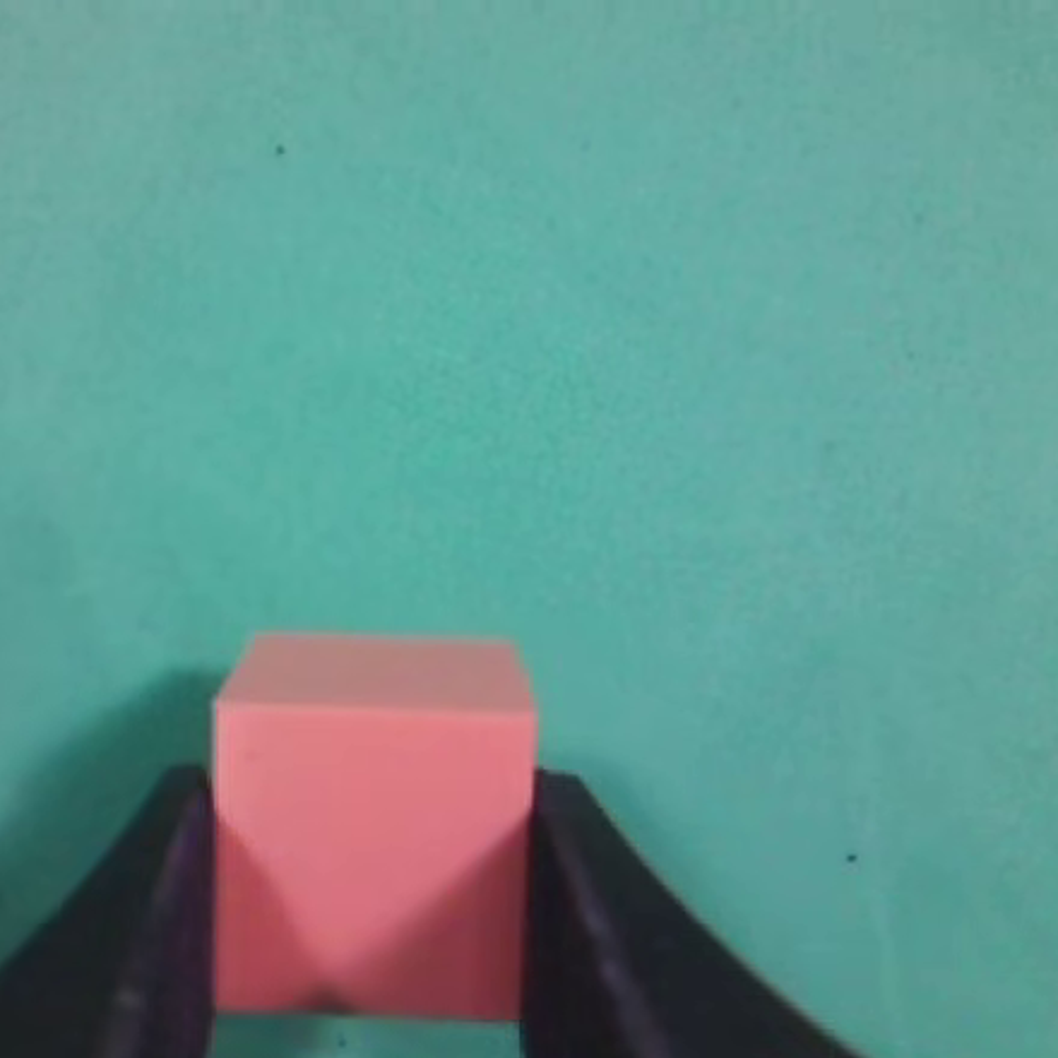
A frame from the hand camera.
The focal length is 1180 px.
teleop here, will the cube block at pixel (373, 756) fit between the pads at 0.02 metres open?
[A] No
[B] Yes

[A]

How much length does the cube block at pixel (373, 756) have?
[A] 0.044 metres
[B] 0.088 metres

[A]

